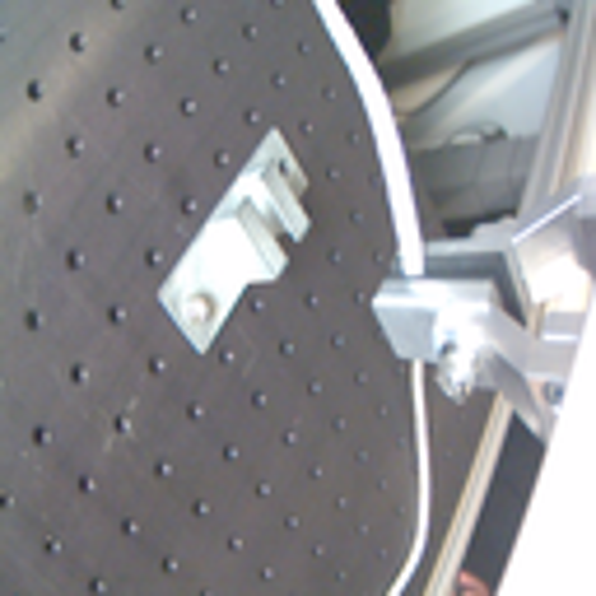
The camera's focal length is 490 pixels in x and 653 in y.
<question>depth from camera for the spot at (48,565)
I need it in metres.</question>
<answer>about 0.178 metres</answer>
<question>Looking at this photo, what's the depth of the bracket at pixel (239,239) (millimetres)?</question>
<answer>about 212 millimetres</answer>
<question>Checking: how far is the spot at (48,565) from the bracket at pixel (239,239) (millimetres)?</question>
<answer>about 135 millimetres</answer>
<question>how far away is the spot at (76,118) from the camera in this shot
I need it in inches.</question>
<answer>about 7.4 inches</answer>
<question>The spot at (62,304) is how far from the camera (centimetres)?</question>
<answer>about 18.5 centimetres</answer>
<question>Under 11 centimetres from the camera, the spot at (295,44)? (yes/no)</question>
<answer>no</answer>
